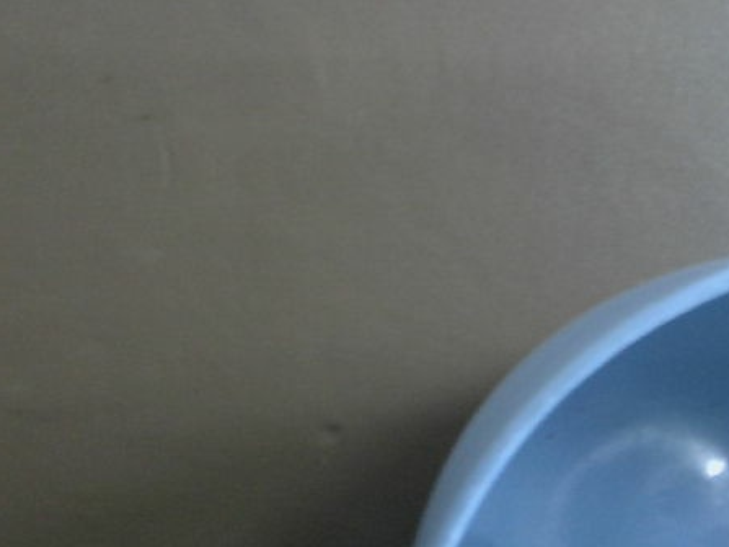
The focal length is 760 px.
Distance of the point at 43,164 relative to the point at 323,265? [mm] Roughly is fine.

57 mm

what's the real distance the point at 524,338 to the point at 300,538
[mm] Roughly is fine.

62 mm

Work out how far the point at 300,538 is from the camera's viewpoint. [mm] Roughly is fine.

161 mm

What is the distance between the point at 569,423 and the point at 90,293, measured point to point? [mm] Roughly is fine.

99 mm

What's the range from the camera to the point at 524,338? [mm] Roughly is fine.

159 mm

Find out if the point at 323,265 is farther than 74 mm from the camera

Yes

